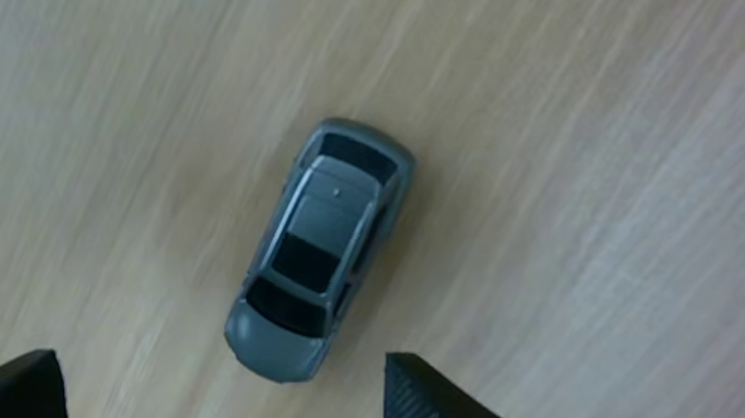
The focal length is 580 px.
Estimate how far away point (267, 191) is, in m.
0.155
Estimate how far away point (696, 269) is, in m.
0.141
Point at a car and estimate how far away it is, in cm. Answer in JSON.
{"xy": [350, 179], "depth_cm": 13.0}
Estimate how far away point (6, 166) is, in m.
0.167
